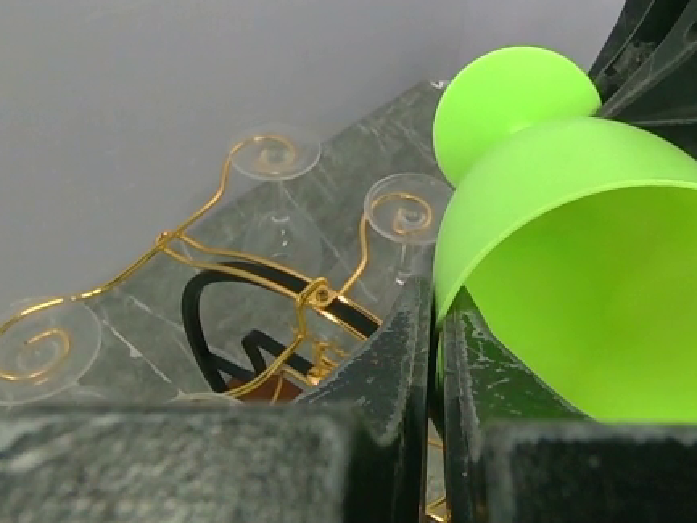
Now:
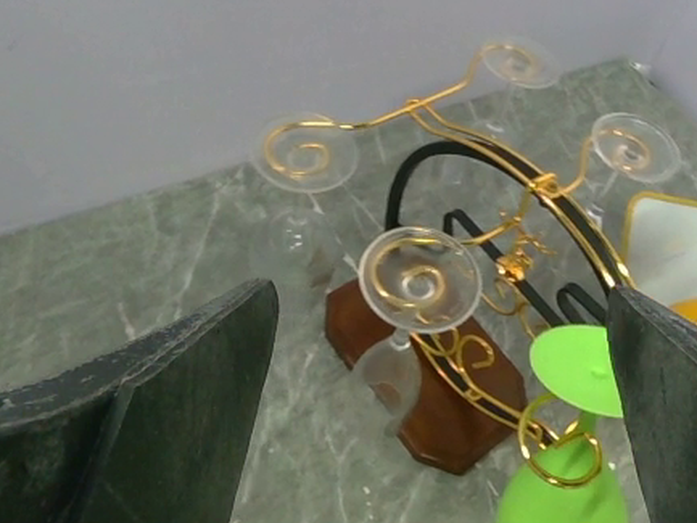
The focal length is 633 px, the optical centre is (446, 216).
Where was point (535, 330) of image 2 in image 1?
hidden
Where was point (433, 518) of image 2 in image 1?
out of view
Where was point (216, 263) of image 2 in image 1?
hidden
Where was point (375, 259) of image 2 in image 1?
hidden
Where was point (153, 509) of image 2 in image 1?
on the gripper
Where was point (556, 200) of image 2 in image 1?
[329, 307]
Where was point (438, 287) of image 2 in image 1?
hidden
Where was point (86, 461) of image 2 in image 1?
on the gripper
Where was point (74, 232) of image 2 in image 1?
out of view
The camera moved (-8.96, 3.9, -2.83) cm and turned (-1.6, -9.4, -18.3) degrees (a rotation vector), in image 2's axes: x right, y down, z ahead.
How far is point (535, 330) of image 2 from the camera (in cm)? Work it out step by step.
Same point in image 1: hidden, so can't triangulate
Depth by eye ≈ 68.1 cm
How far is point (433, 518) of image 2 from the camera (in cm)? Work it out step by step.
Same point in image 1: out of view, so can't triangulate
Depth by eye ≈ 54.4 cm
